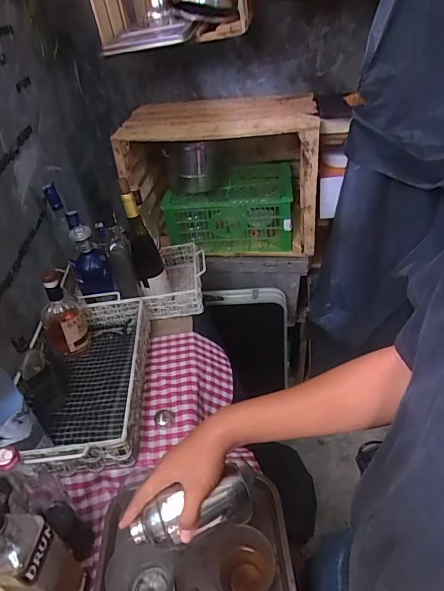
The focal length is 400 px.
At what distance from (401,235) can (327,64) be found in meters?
0.637

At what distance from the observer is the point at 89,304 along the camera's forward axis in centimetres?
99.6

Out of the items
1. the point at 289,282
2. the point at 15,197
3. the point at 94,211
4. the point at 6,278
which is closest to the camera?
the point at 6,278

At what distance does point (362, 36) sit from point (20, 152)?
107.5 cm

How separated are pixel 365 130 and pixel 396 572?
97.7 centimetres

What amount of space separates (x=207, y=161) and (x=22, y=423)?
3.047ft

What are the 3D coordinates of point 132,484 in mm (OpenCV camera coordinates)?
(-165, 350, 737)

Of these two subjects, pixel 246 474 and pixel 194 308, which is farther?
pixel 194 308

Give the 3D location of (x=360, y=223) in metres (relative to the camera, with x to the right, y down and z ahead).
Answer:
(0.404, -0.210, 1.172)

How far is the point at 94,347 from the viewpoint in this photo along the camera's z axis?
98.9 cm

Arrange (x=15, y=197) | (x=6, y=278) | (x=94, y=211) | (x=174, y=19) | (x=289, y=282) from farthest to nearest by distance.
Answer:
(x=94, y=211)
(x=289, y=282)
(x=174, y=19)
(x=15, y=197)
(x=6, y=278)

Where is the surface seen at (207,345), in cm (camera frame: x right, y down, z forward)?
(-3.6, 12.4, 99.0)

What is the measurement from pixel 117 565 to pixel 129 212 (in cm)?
68.9

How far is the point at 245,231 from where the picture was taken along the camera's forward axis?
1.308 meters

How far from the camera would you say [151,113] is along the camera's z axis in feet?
4.206

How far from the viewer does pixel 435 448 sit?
26.7 centimetres

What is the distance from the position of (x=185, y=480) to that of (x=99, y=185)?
1361 millimetres

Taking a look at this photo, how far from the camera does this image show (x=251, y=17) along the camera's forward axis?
1117mm

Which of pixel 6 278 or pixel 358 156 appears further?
pixel 358 156

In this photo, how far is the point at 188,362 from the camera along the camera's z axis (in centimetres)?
91.5

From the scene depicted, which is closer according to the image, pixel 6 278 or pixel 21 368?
pixel 21 368

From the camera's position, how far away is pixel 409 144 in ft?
3.365

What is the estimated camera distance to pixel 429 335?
1.025ft
